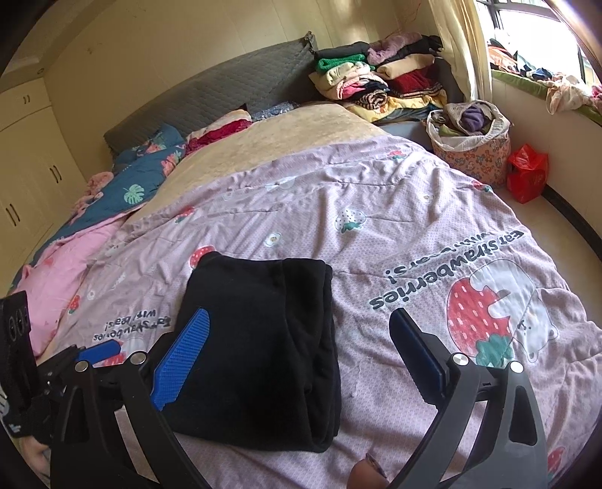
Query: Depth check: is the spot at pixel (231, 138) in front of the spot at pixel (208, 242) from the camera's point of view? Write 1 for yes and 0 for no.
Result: 0
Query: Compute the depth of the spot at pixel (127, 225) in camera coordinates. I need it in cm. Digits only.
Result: 67.0
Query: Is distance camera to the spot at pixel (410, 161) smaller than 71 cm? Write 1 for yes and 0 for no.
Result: 1
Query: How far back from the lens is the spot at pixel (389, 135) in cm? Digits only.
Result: 59.5
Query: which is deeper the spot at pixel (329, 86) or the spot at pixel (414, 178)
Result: spot at pixel (329, 86)
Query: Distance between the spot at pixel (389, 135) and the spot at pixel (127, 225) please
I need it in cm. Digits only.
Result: 93.6
